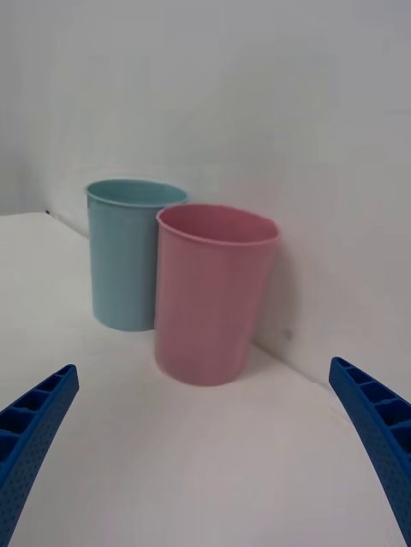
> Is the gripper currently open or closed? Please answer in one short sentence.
The gripper is open.
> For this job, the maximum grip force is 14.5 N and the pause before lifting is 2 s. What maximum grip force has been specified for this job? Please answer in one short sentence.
The maximum grip force is 14.5 N.
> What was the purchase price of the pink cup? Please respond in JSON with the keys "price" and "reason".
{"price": null, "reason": "The price cannot be determined from the photo."}
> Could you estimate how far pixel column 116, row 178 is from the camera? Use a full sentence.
The camera is separated from pixel column 116, row 178 by 73.7 cm.
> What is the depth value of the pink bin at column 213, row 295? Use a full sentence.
The estimated depth of the pink bin at column 213, row 295 from the camera is 41.6 cm.
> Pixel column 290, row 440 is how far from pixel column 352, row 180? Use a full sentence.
The Euclidean distance from pixel column 352, row 180 to pixel column 290, row 440 measures 32.6 cm.
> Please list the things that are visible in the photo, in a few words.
Pink cup, teal cup, white surface, white wall, blue gripper fingers
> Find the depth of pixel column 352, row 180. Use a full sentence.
Pixel column 352, row 180 appears at a camera distance of 40.6 cm.
